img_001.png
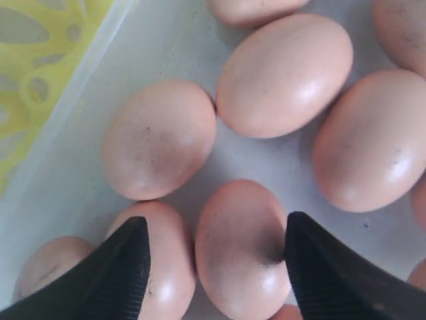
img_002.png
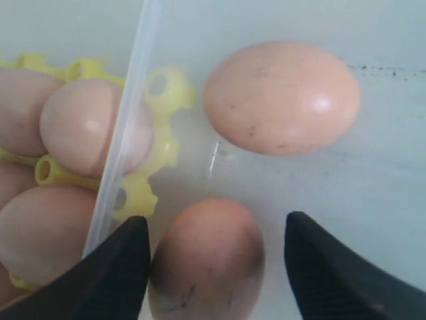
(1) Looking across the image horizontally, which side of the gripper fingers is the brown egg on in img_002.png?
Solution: right
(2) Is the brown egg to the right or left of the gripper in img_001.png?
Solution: right
